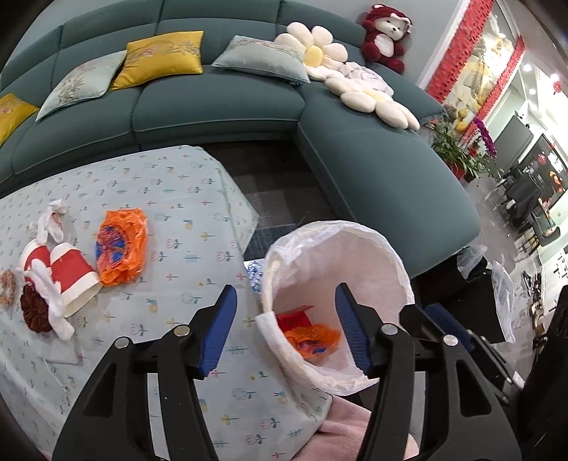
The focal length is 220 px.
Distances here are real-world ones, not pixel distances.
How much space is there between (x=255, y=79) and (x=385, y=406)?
1.016m

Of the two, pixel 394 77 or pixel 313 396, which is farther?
pixel 394 77

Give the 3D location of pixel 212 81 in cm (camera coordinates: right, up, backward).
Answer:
(-28.9, 59.8, -69.2)

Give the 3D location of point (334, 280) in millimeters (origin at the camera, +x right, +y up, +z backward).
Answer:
(104, -104, -443)

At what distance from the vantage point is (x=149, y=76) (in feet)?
2.015

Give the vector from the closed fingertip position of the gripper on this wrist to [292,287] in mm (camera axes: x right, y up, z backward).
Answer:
(17, -89, -337)

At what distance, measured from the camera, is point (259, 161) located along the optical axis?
1.099 m

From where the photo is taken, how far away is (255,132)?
87.1cm

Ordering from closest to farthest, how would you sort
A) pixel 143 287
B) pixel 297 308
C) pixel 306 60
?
1. pixel 143 287
2. pixel 297 308
3. pixel 306 60

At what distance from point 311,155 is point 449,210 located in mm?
561

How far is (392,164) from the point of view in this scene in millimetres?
633

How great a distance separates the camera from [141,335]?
0.205 metres

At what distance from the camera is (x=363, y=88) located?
91.5 centimetres

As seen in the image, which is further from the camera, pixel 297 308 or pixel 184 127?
pixel 184 127

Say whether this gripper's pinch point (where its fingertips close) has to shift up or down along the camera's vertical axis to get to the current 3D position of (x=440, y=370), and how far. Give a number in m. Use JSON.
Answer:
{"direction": "down", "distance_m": 0.019}

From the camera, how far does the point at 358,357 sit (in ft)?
0.253

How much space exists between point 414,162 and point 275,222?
0.609 m

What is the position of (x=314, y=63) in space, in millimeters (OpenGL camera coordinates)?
(182, 1020, -1040)

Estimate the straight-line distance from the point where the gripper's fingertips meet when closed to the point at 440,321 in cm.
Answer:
13.5

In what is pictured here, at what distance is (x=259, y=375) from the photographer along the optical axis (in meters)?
0.219

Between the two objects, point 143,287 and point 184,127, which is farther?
point 184,127

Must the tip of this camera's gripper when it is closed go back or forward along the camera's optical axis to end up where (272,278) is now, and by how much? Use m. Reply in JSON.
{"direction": "forward", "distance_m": 0.136}

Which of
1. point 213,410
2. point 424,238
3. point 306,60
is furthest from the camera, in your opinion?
point 306,60

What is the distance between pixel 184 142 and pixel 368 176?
689 mm

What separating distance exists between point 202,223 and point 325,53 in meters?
1.368

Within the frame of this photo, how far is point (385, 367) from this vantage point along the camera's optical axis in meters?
0.063

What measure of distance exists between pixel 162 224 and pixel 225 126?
0.609m
